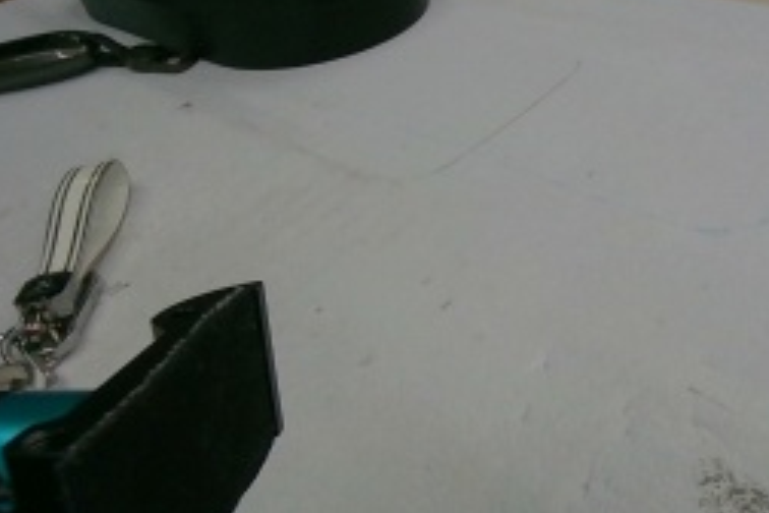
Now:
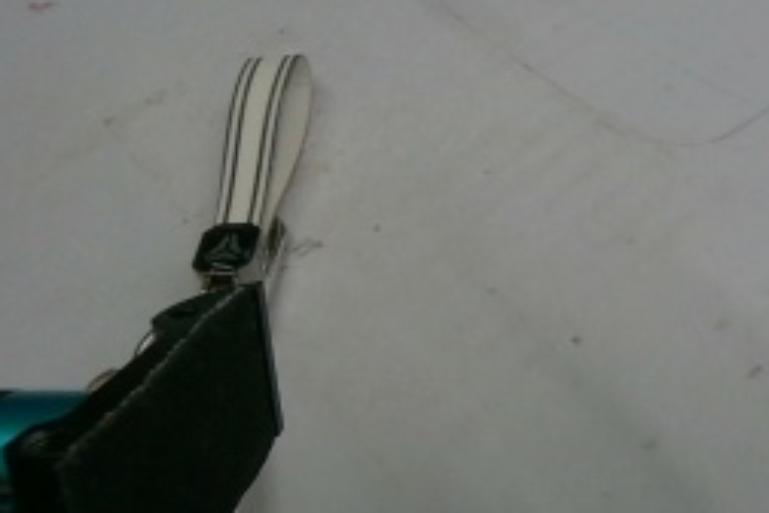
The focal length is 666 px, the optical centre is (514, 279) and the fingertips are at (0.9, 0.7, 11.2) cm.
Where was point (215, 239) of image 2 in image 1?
[33, 284]
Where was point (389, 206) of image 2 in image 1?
[185, 252]
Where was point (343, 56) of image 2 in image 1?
[158, 165]
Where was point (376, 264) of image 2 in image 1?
[172, 289]
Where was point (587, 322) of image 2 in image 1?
[327, 297]
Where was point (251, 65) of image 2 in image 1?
[72, 172]
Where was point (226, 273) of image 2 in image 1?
[42, 303]
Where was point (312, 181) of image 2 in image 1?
[126, 246]
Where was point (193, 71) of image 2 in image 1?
[35, 192]
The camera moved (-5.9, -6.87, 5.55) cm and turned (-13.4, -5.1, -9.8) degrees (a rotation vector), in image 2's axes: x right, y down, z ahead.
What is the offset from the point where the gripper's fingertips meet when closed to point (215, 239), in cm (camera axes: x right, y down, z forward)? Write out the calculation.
In image 1: (33, 284)
Lens distortion: small
With the camera's turn undone = (33, 284) rotated by (13.4, 5.1, 9.8) degrees = (120, 54)
Disparity in y = 54 - 239 = -185 px
Pixels from centre = 54 - 279 = -225 px
Depth = (focal length * move down - pixels from centre * move ahead) / disparity = (666 * (-6.87) - (-225) * 5.55) / (-185) = (-4575.42 - (-1248.75)) / (-185) = -3326.67 / (-185) = 18.0 cm
Right of the camera = (x - centre x) * depth / focal length = (215 - 514) * 18.0 / 666 = -8.1 cm
Down from the camera = (y - centre y) * depth / focal length = (239 - 279) * 18.0 / 666 = -1.1 cm
From the fingertips = (right, down, depth) - fingertips = (-8.1, -1.1, 18.0) - (0.9, 0.7, 11.2) = (-9.0, -1.8, 6.8) cm
If I closed now, would that point be between the fingertips? no
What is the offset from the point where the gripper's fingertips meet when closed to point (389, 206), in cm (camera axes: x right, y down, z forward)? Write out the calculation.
In image 1: (185, 252)
Lens distortion: small
With the camera's turn undone = (185, 252) rotated by (13.4, 5.1, 9.8) degrees = (265, 44)
Disparity in y = 44 - 206 = -162 px
Pixels from centre = 44 - 279 = -235 px
Depth = (focal length * move down - pixels from centre * move ahead) / disparity = (666 * (-6.87) - (-235) * 5.55) / (-162) = (-4575.42 - (-1304.25)) / (-162) = -3271.17 / (-162) = 20.2 cm
Right of the camera = (x - centre x) * depth / focal length = (389 - 514) * 20.2 / 666 = -3.8 cm
Down from the camera = (y - centre y) * depth / focal length = (206 - 279) * 20.2 / 666 = -2.2 cm
From the fingertips = (right, down, depth) - fingertips = (-3.8, -2.2, 20.2) - (0.9, 0.7, 11.2) = (-4.7, -2.9, 9.0) cm
If I closed now, would that point be between the fingertips? no
